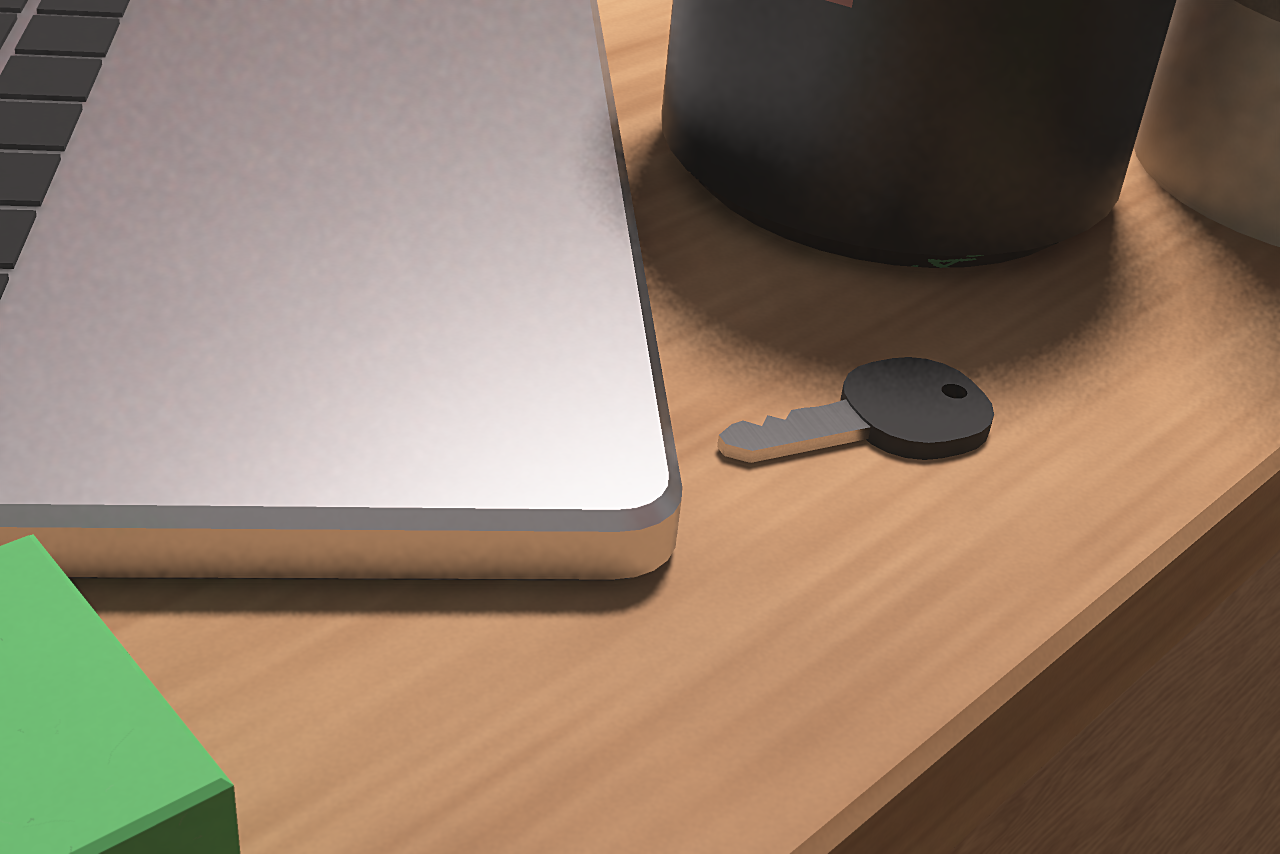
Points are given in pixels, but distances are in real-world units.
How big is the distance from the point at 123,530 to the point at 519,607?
50mm

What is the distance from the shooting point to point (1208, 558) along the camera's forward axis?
0.793ft

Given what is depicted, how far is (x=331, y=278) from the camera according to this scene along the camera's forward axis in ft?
0.797

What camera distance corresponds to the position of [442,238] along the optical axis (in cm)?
25.5

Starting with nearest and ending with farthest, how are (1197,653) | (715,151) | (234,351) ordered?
(234,351) → (715,151) → (1197,653)

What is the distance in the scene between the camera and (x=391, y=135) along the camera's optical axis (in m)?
0.283

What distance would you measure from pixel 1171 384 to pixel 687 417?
8.1 centimetres

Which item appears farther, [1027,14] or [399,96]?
[399,96]

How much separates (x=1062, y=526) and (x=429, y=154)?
12.4 centimetres

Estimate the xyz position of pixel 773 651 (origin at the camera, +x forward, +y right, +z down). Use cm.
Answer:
(20.3, 1.7, 2.8)

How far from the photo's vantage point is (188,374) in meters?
0.220

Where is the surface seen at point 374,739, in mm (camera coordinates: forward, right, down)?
(186, -31, 36)

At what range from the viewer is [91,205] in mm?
254

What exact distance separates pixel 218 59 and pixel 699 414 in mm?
125

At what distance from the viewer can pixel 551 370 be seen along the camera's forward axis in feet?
0.748

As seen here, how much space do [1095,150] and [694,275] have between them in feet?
0.236

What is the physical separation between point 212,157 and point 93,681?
0.139 metres

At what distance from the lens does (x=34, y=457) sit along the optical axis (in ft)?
0.665

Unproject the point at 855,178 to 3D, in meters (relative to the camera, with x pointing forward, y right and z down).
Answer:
(0.270, 0.036, -0.042)

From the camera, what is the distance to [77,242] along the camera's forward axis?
0.245 meters

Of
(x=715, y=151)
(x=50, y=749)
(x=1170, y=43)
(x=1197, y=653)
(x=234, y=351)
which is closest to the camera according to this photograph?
(x=50, y=749)

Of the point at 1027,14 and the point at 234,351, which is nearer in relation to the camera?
the point at 234,351
